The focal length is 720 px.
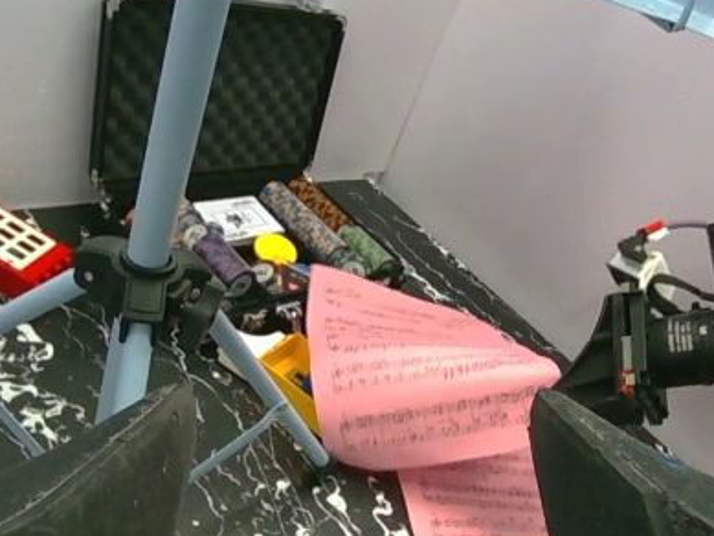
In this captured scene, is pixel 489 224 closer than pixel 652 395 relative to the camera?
No

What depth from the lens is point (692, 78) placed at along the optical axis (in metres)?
0.779

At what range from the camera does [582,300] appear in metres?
0.909

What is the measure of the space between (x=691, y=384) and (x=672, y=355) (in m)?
0.031

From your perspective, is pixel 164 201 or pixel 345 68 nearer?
pixel 164 201

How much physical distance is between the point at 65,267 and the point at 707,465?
738mm

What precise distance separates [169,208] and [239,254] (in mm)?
496

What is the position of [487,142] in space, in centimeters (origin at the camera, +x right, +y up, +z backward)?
(17.7, 16.9, -98.6)

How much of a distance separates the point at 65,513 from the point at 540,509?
649mm

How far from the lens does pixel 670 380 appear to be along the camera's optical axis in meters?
0.545

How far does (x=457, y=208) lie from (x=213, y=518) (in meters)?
0.623

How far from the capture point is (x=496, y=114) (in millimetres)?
971

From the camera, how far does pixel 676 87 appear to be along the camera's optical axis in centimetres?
79.2

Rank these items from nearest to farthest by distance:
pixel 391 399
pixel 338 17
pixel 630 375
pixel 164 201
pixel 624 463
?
pixel 624 463, pixel 164 201, pixel 630 375, pixel 391 399, pixel 338 17

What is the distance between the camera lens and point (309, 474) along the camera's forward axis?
609 mm

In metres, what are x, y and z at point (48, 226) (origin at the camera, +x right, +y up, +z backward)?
(-0.322, 0.042, -0.758)

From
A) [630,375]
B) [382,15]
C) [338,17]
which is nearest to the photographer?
[630,375]

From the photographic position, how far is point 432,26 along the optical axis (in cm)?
99.7

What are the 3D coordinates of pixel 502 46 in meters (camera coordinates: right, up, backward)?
(0.189, 0.287, -0.953)

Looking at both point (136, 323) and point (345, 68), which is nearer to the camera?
point (136, 323)

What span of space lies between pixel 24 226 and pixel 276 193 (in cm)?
30.3

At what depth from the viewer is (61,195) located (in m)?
0.793

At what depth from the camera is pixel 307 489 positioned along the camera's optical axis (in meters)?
0.595
